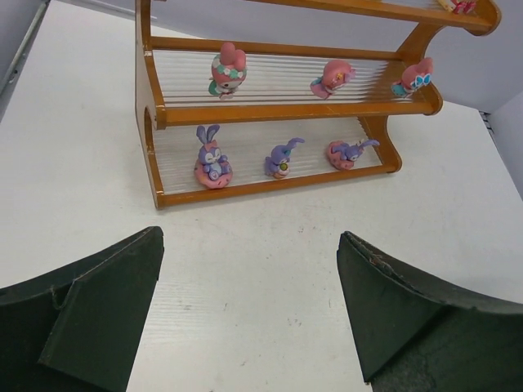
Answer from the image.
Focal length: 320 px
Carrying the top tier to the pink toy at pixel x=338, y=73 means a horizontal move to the left in the frame.
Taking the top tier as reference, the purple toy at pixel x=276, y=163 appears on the left side in the photo.
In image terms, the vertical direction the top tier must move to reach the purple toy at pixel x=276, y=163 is down.
